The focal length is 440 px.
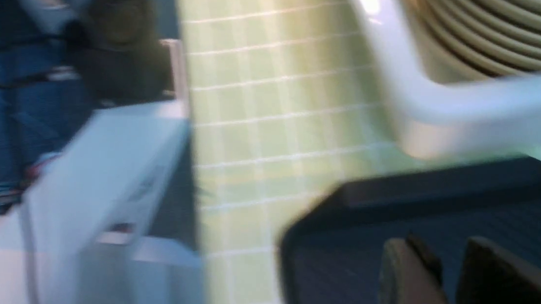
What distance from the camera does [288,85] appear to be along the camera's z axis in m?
0.469

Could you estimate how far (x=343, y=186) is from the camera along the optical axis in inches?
15.37

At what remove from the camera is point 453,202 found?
0.387 metres

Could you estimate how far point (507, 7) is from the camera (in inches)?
11.15

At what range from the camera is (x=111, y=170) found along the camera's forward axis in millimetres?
484

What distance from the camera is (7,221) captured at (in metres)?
0.510

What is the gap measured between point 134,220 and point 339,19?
345 millimetres

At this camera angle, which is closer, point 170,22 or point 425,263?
point 425,263

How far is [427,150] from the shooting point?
0.398 meters

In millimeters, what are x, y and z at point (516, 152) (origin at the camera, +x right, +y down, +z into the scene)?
(227, 1, 415)

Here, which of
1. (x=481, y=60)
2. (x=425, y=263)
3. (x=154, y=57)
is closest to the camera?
(x=425, y=263)

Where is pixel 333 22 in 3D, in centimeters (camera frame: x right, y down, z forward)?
(7.1, -14.5, 49.8)

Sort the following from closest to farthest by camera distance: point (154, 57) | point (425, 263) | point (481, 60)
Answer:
point (425, 263)
point (481, 60)
point (154, 57)

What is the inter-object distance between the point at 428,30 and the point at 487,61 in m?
0.057

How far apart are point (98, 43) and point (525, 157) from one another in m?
0.390

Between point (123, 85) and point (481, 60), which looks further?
point (123, 85)

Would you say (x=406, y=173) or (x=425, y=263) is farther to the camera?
(x=406, y=173)

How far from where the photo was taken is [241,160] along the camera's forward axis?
1.432 feet

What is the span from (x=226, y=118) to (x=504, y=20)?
26.0 centimetres

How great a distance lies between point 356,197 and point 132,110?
25.7cm

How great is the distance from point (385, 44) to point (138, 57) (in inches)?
9.34

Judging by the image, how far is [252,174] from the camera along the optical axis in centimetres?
42.9

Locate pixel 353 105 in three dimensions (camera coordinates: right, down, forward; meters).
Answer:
(0.085, -0.047, 0.454)
